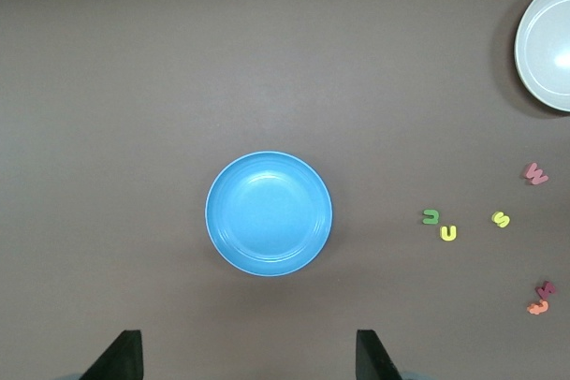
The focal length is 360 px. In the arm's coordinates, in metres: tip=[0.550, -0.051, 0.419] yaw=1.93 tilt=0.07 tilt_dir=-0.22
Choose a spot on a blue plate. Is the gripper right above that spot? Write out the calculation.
Blue plate: at (270, 213)
Spot straight below the gripper: (277, 201)
Gap right in the image ≈ -0.012 m
Gap up in the image ≈ -0.020 m
Image right, in the arm's axes = (cos(yaw), sin(yaw)) = (cos(1.93), sin(1.93)) = (-0.352, 0.936)
Image up, in the arm's axes = (-sin(yaw), cos(yaw)) = (-0.936, -0.352)
Move = gap right × image right + gap up × image up = -0.012 × (-0.352, 0.936) + (-0.020) × (-0.936, -0.352) = (0.023, -0.004) m
Target = tip + move = (0.550, -0.051) + (0.023, -0.004) = (0.573, -0.055) m
Length of the move = √(0.023² + (-0.004)²) = 0.023 m
Lined up (within 0.02 m)? 0.023 ≥ 0.02, so no
